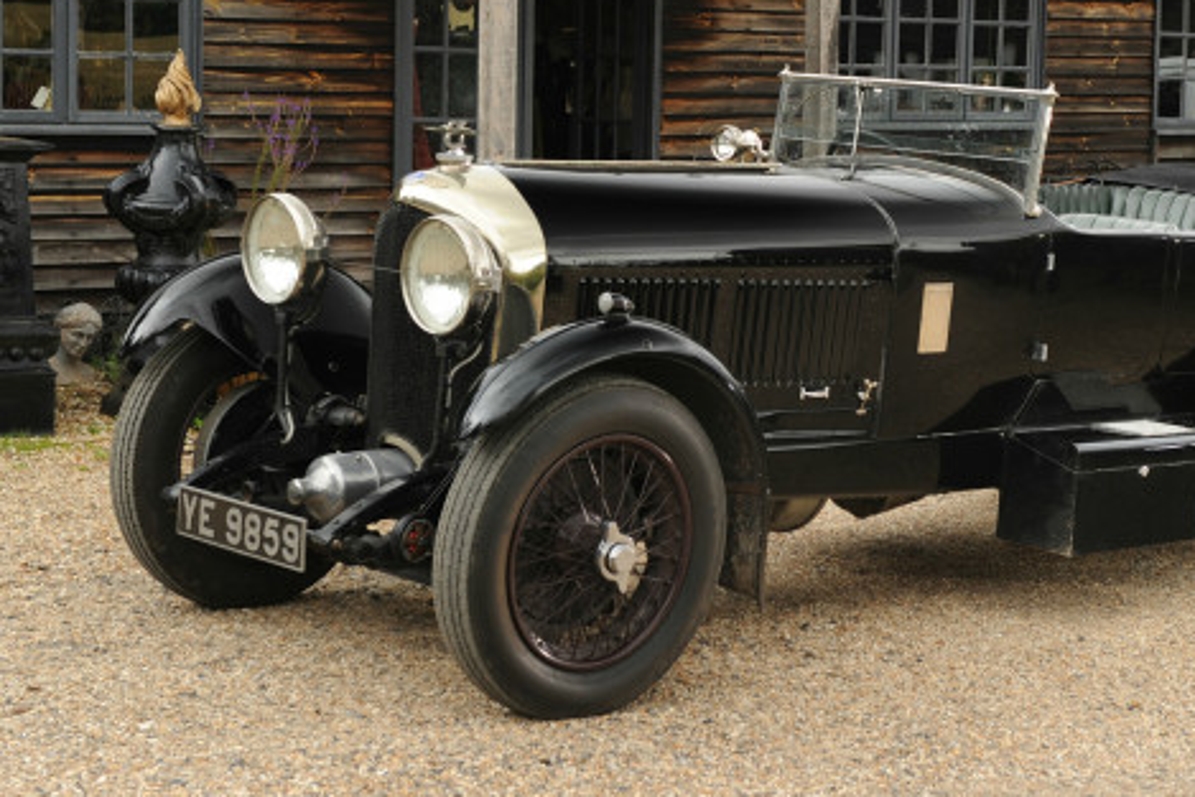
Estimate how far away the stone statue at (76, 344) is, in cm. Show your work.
Opposite edges: (80, 301), (73, 385)
True span ≈ 38.6 cm
Apparent span = √((80 - 73)² + (385 - 301)²) = 84 px
Focal length ≈ 2020 px
Depth = focal length × true span / apparent span = 2020 × 38.6 / 84 = 928.2 cm
